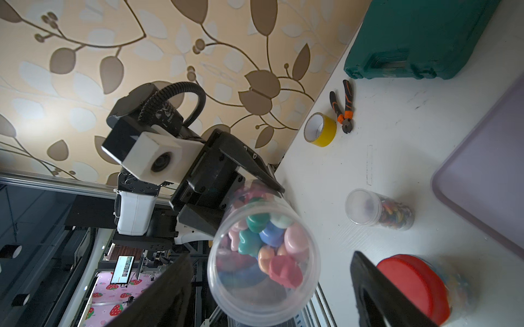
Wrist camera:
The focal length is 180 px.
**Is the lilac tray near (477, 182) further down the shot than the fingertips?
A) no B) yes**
A

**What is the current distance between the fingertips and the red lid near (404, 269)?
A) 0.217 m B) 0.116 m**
A

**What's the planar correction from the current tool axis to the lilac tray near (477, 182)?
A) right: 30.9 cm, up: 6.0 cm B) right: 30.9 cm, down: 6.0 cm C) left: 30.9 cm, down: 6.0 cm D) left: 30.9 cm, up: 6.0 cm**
B

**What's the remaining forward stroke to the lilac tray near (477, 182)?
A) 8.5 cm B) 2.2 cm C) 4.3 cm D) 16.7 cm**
D

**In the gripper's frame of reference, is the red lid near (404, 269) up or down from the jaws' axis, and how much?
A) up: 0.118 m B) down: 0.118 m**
B

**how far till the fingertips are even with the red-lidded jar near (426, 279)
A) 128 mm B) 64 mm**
B

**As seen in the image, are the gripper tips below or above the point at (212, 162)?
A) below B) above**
A

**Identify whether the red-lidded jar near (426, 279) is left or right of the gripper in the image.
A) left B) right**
B

